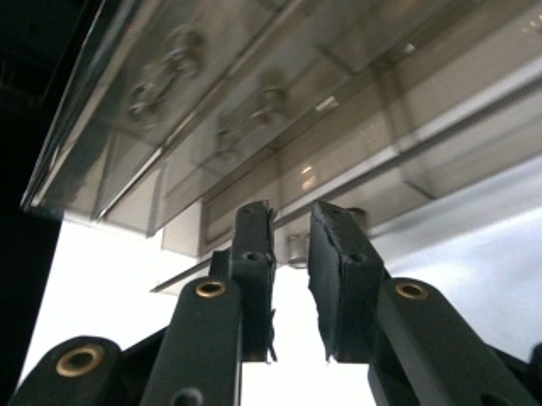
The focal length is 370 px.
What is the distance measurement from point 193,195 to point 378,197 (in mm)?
85

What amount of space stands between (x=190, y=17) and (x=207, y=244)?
0.499 feet

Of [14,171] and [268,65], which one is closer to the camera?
[268,65]

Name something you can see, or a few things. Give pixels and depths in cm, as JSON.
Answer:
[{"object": "box", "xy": [275, 102], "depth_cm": 12.1}, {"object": "small drawer knob", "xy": [297, 249], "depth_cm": 16.9}]

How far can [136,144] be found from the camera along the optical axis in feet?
0.468

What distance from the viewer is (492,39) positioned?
126 millimetres

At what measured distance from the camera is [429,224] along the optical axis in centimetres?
12.6

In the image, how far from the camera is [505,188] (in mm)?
111

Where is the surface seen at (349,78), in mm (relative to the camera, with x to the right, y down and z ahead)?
(25, -41, 121)

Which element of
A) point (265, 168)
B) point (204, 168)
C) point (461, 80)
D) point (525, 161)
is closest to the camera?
point (525, 161)

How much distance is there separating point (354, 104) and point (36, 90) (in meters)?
1.419

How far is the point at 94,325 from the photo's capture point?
1.176 feet

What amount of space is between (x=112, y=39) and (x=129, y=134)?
4.1 cm

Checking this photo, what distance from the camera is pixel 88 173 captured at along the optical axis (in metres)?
0.158

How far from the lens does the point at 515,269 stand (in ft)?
0.338

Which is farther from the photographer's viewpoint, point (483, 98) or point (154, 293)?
point (154, 293)

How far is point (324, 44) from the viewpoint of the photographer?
0.361 feet

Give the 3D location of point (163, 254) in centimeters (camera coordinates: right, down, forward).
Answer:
(-8.4, 4.0, 28.2)
